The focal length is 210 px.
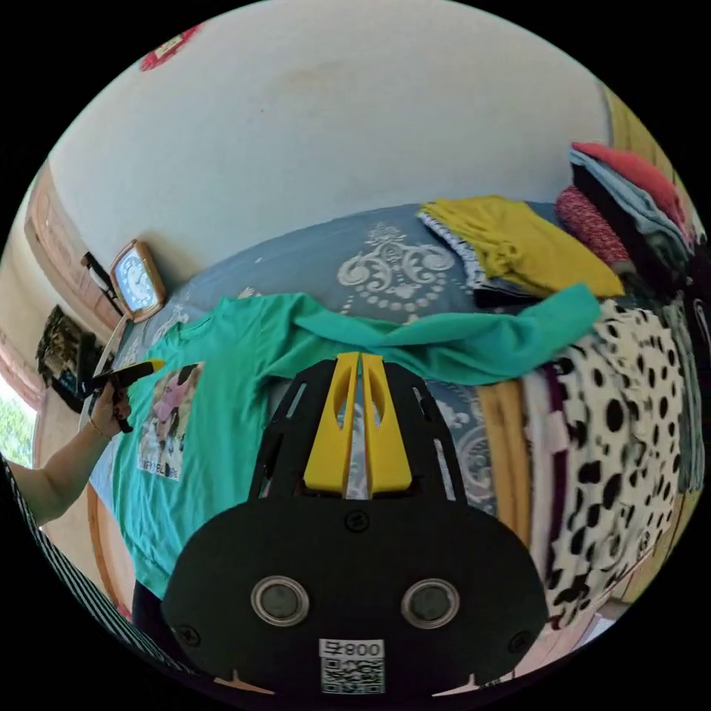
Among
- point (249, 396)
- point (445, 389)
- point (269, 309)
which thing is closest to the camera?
point (445, 389)

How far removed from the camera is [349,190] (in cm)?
56.2

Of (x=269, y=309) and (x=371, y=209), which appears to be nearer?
(x=269, y=309)

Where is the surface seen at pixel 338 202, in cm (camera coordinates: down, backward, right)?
(-55.0, -59.7, -6.9)

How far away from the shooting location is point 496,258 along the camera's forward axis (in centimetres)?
22.3

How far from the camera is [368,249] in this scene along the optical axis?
47.7cm

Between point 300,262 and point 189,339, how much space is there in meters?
0.396

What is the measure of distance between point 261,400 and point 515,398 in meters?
0.365

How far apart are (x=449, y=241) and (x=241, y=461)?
0.573 m

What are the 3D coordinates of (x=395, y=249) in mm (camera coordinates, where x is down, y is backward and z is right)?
(-270, -455, 88)

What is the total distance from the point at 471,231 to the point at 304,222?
606 millimetres

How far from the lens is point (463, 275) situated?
1.202ft

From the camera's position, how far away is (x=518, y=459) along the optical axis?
0.172 metres

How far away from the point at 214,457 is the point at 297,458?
1.117ft

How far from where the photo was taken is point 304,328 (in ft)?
1.205

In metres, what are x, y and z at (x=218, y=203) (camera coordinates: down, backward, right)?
(-0.587, -0.531, -0.524)

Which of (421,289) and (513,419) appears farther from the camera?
(421,289)

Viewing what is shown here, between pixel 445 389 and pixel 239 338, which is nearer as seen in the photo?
pixel 445 389

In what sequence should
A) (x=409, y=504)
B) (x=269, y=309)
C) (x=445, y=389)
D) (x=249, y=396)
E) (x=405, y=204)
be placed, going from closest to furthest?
(x=409, y=504)
(x=445, y=389)
(x=249, y=396)
(x=269, y=309)
(x=405, y=204)

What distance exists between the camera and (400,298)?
14.50 inches

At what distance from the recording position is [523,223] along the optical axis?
32.4cm

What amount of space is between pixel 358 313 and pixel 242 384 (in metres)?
0.251

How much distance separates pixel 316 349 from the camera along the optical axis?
33.9 cm
